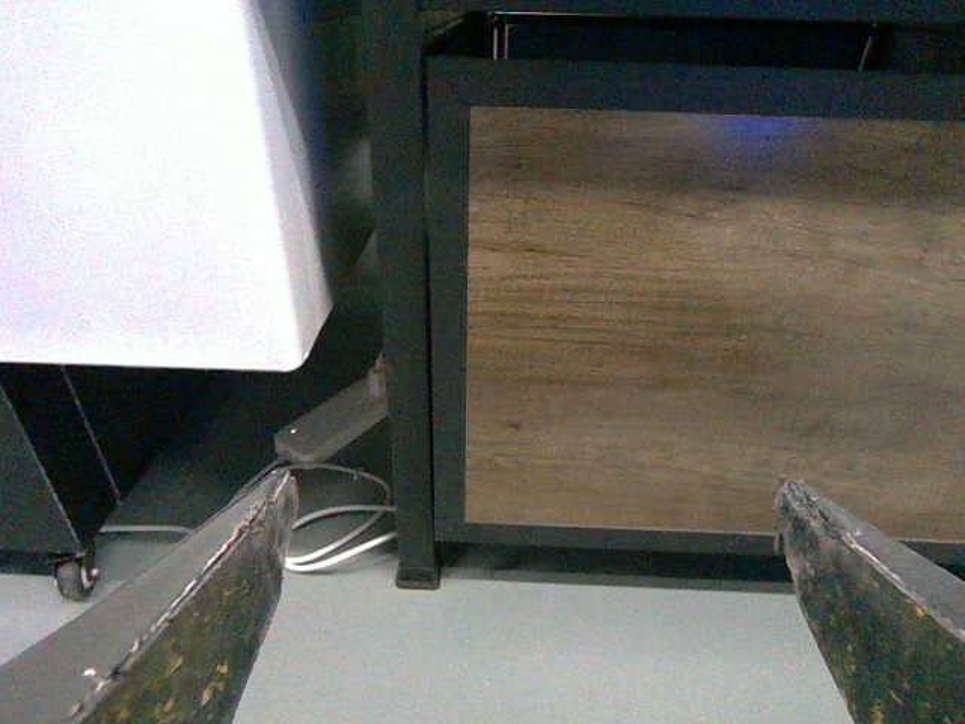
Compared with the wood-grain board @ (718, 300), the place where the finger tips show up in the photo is lower.
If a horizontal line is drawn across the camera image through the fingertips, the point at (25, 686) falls below it.
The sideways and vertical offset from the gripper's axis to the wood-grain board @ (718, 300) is 17 cm right and 11 cm down.
